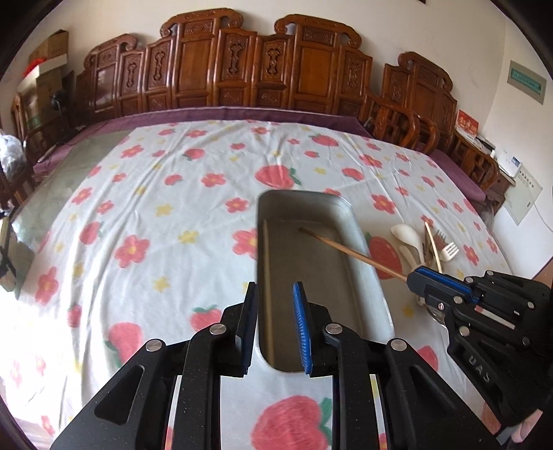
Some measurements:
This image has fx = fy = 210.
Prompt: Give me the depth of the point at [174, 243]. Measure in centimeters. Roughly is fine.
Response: roughly 26 cm

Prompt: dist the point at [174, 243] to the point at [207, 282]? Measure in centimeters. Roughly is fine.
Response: roughly 8 cm

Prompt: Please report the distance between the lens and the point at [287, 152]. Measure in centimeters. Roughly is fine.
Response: roughly 45 cm

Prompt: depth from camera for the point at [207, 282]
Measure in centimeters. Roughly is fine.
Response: roughly 23 cm

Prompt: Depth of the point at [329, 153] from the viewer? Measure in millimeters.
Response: roughly 480 mm

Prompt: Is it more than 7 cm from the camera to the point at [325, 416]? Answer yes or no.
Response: yes

